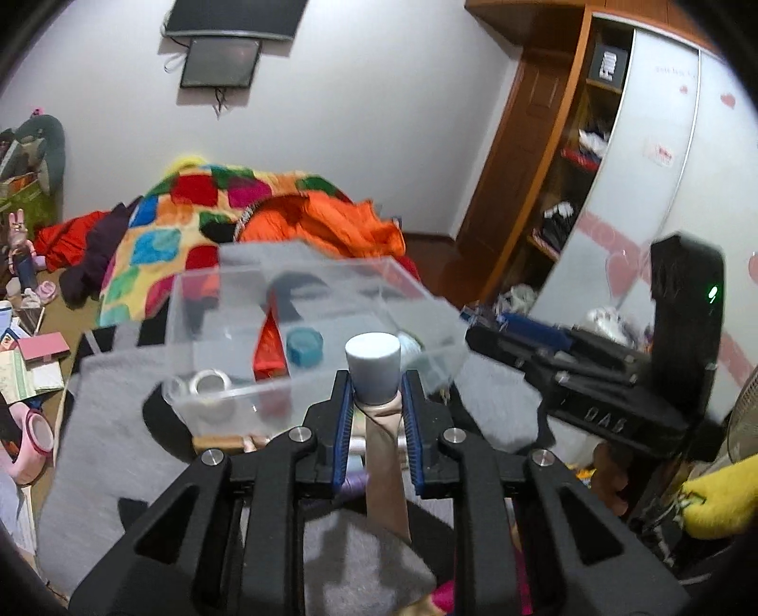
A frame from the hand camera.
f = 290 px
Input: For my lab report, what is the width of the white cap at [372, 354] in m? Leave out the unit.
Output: 0.020
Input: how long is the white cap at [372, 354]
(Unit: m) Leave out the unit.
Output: 0.030
